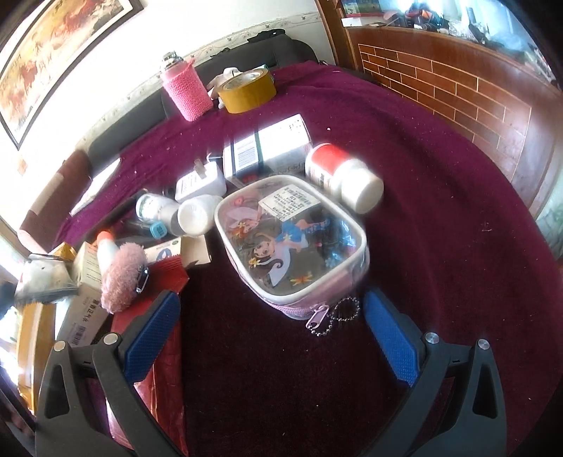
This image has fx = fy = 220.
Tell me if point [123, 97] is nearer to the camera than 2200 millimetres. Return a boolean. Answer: True
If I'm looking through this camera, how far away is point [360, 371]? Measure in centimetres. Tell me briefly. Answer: In camera coordinates, point [360, 371] has a depth of 8.5 centimetres.
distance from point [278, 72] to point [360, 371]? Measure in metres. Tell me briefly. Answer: The 3D distance between point [278, 72] and point [360, 371] comes to 0.586 metres.
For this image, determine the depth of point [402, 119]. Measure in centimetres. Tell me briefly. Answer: In camera coordinates, point [402, 119] has a depth of 17.8 centimetres.
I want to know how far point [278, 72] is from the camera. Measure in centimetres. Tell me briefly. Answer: In camera coordinates, point [278, 72] has a depth of 43.8 centimetres.
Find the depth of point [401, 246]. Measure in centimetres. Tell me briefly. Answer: The distance from the camera to point [401, 246] is 11.5 centimetres.
